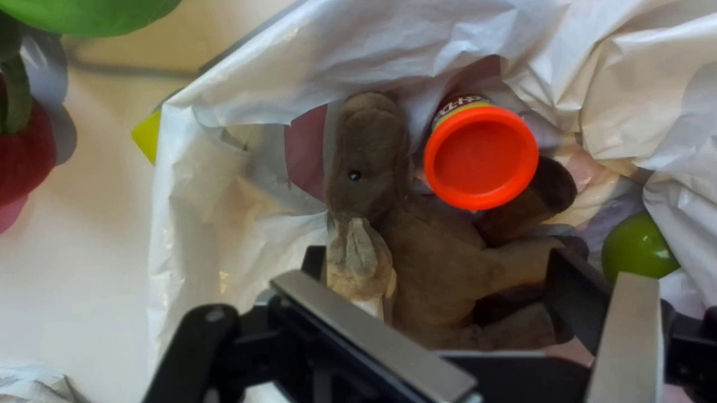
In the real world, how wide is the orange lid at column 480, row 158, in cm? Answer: 5.2
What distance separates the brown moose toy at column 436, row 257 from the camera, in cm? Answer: 22.5
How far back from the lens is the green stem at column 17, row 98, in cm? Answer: 20.3
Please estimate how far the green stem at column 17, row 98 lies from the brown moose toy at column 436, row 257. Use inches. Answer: 9.0
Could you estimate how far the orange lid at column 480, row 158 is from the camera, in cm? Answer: 19.0
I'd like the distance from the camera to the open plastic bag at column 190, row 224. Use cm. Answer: 18.8
